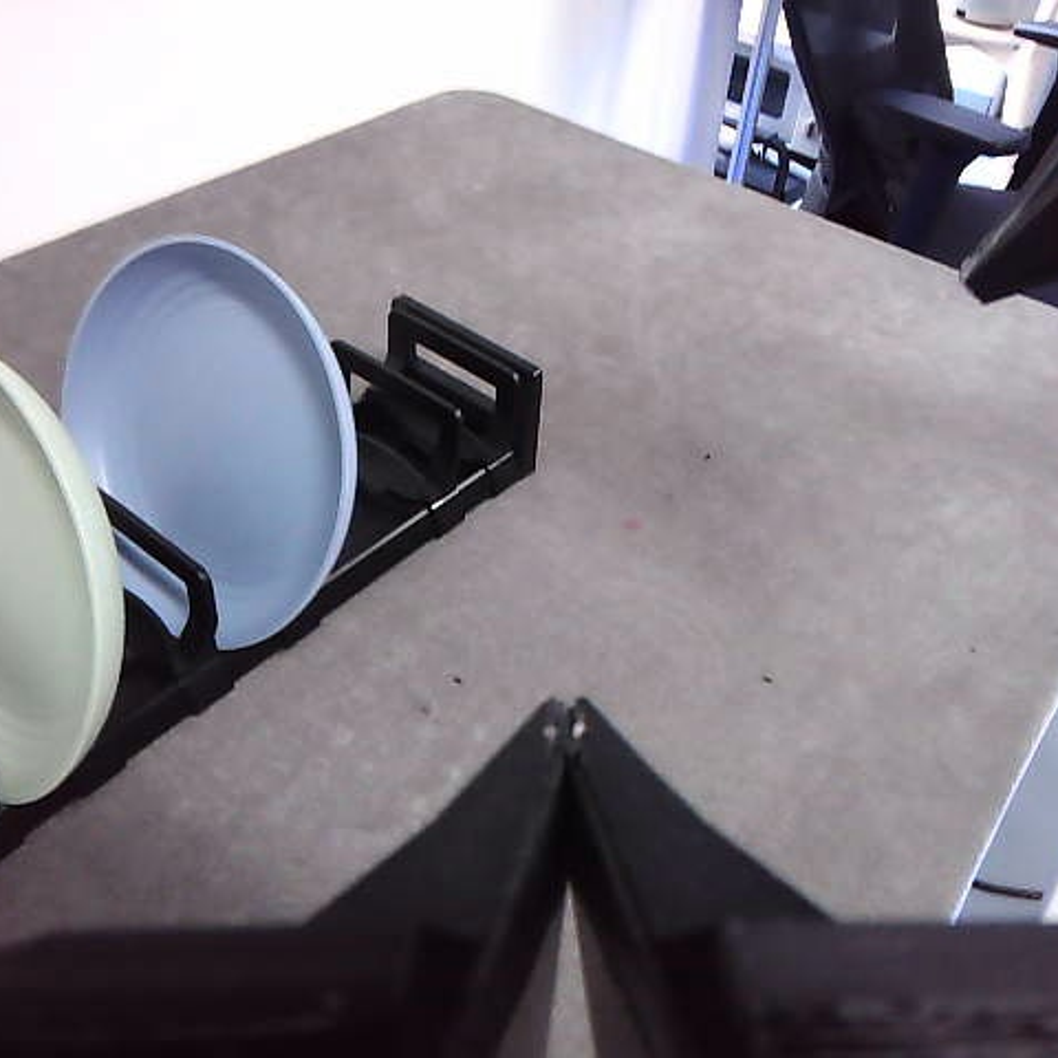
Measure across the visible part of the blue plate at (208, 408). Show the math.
Real size ≈ 19.0 cm
Edges: (111, 273), (331, 568)
Apparent size = √((331 - 111)² + (568 - 273)²) = 368 px
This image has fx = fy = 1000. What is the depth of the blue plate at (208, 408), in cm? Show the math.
Depth = focal length × real size / apparent size = 1000 × 19.0 / 368 = 51.6 cm
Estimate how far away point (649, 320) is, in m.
0.791
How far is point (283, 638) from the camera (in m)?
0.522
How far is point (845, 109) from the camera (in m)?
1.545
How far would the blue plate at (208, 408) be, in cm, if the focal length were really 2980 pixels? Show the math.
Depth = focal length × real size / apparent size = 2980 × 19.0 / 368 = 153.9 cm
